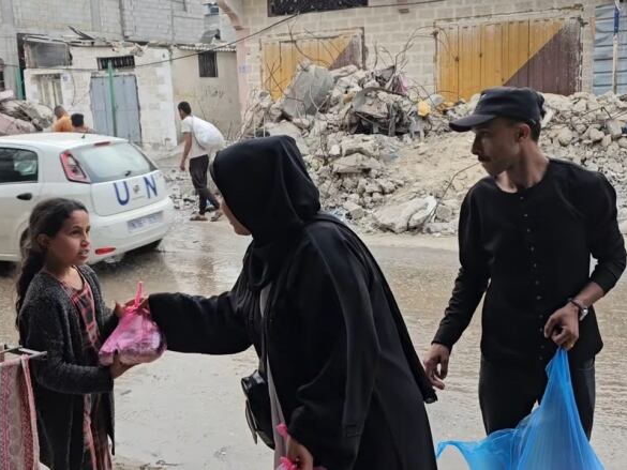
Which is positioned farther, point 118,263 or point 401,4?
point 401,4

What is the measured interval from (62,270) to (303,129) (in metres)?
11.0

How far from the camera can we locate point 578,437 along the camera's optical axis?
2.49m

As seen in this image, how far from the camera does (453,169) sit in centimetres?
1094

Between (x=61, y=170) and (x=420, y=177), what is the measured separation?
560cm

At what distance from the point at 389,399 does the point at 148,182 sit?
6.48 metres

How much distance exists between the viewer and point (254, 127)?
46.6ft

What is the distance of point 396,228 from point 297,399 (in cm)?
772

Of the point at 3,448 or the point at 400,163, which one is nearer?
the point at 3,448

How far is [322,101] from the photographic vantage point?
544 inches

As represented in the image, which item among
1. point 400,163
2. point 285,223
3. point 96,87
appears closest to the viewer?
point 285,223

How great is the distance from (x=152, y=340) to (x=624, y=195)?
924cm

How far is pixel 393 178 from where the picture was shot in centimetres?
1102

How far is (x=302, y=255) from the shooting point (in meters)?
1.86

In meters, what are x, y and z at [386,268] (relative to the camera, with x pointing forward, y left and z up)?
(7.94, -0.81, -0.37)

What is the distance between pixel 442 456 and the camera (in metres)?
3.75

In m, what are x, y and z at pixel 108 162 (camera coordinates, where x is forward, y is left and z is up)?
(7.65, 2.21, 0.79)

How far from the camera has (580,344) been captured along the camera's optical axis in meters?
2.60

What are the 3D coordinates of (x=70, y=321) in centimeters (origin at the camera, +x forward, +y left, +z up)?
(235, 81, -29)

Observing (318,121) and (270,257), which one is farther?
(318,121)

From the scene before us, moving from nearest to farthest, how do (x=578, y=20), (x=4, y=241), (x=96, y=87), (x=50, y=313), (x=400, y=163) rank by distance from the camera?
(x=50, y=313)
(x=4, y=241)
(x=400, y=163)
(x=578, y=20)
(x=96, y=87)

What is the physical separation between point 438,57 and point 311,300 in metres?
15.1

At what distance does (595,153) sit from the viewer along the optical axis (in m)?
11.0
